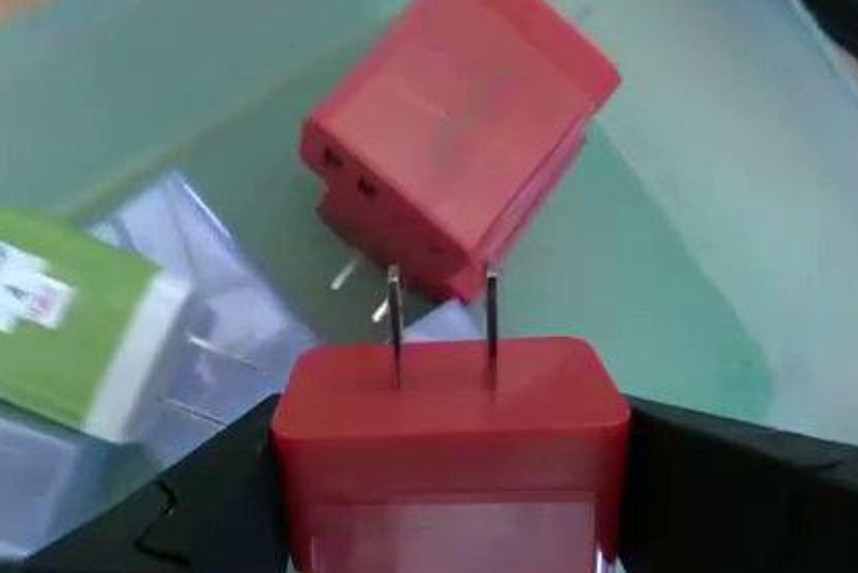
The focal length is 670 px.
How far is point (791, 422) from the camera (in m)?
0.206
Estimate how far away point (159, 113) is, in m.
0.182
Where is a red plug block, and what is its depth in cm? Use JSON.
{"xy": [450, 483], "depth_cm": 8.3}
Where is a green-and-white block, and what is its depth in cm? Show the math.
Pixel: (42, 329)
Edge pixels: (9, 404), (82, 232)
Span in pixels = √((82 − 9)² + (404 − 232)²) = 187 px
Real span ≈ 3.2 cm
Depth = focal length × real span / span in pixels = 670 × 3.2 / 187 = 11.5 cm
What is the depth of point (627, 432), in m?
0.084
